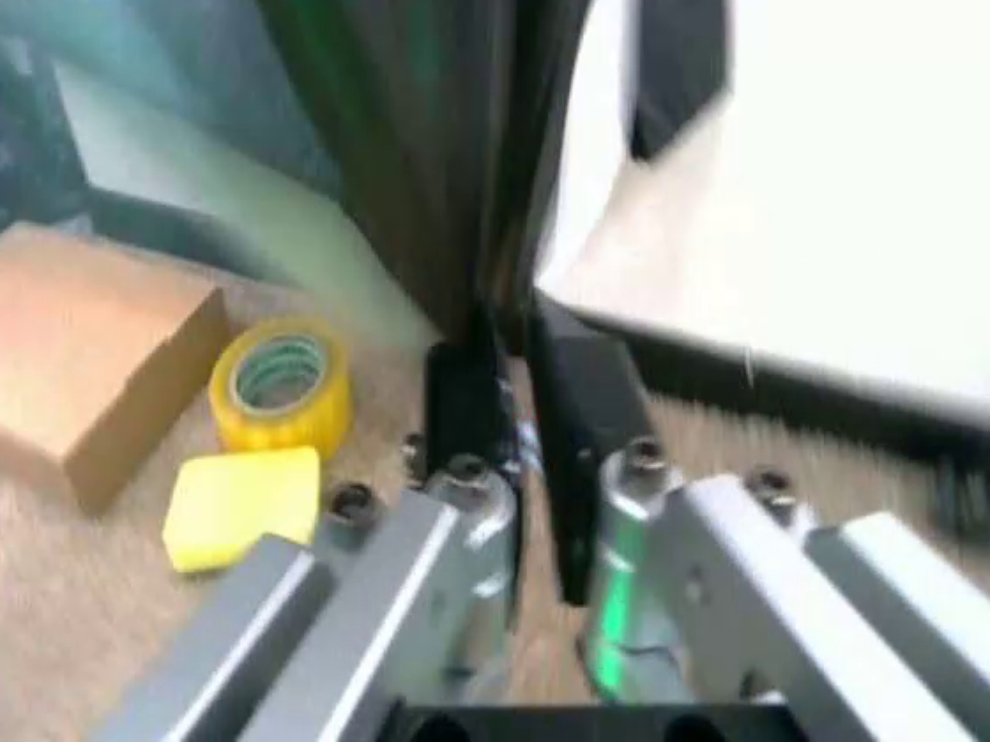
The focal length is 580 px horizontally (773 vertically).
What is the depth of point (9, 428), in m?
0.463
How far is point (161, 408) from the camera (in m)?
0.521
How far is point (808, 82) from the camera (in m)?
0.379
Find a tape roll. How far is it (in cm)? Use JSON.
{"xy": [281, 378], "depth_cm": 54.4}
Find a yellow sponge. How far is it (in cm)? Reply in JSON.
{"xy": [234, 499], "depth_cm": 45.0}
